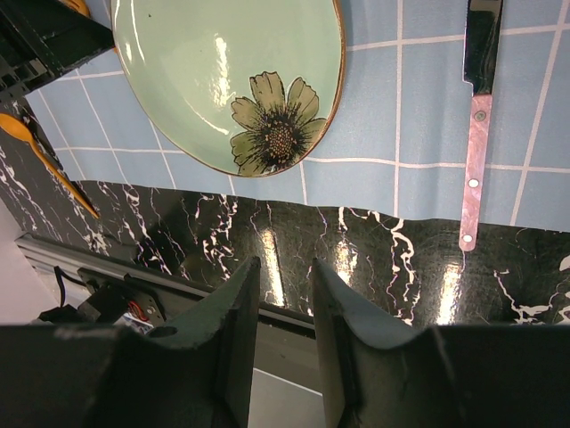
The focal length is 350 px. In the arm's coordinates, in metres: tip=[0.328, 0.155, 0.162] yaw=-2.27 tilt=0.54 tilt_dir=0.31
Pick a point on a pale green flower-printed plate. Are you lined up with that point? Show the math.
Pale green flower-printed plate: pixel (236, 79)
Spot straight below the gripper: (376, 141)
Gap right in the image ≈ -0.115 m
Gap up in the image ≈ 0.035 m
Image right, in the arm's axes = (cos(yaw), sin(yaw)) = (cos(-2.27), sin(-2.27)) = (-0.644, -0.765)
Image up, in the arm's axes = (-sin(yaw), cos(yaw)) = (0.765, -0.644)
Move = gap right · image right + gap up · image up = -0.115 · (-0.644, -0.765) + 0.035 · (0.765, -0.644) = (0.101, 0.065) m
Goal = tip + move = (0.328, 0.155) + (0.101, 0.065) = (0.429, 0.220) m
Length of the move = √(0.101² + 0.065²) = 0.120 m
Lined up (within 0.02 m)? 0.120 ≥ 0.02, so no
